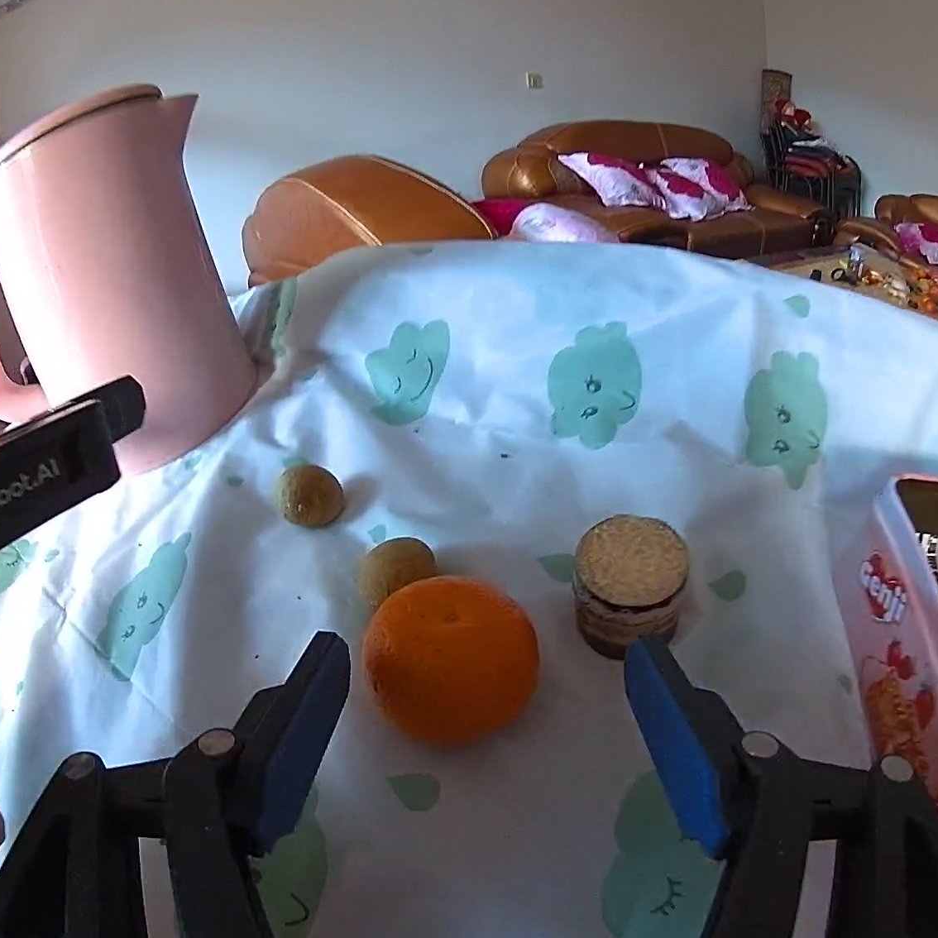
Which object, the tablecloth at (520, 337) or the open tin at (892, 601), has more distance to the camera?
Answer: tablecloth
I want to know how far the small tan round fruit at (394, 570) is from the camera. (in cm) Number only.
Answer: 15.1
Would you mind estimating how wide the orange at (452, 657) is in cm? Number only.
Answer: 4.3
